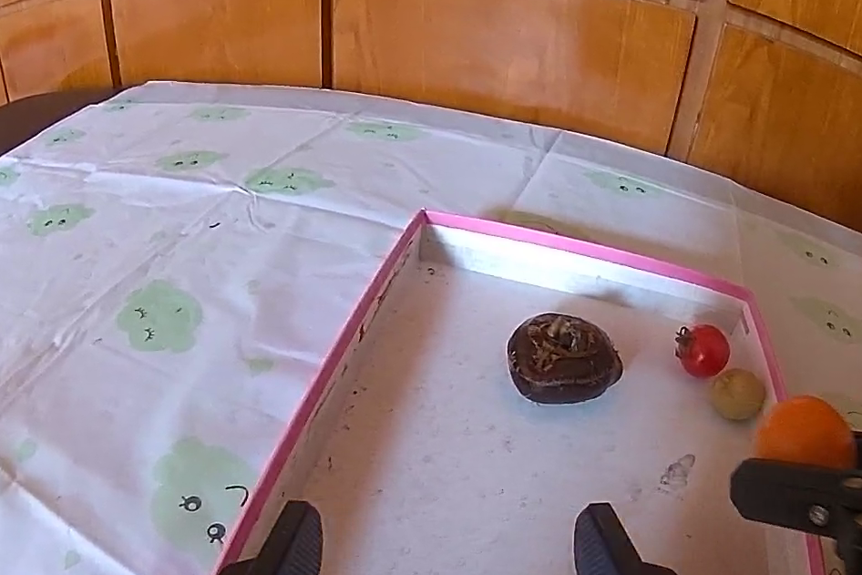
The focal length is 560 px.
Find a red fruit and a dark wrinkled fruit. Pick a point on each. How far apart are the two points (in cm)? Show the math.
Red fruit: pixel (701, 348), depth ≈ 24.3 cm
Dark wrinkled fruit: pixel (559, 356), depth ≈ 22.3 cm
Difference across the image ≈ 7.4 cm
Depth difference = 24.3 − 22.3 = 2.0 cm
Distance = √(difference across the image² + depth difference²) = √(7.4² + 2.0²) = 7.7 cm
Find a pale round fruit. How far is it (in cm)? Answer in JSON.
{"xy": [735, 393], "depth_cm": 22.8}
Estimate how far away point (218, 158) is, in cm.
40.3
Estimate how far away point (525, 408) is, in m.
0.23
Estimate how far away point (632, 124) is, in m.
0.48
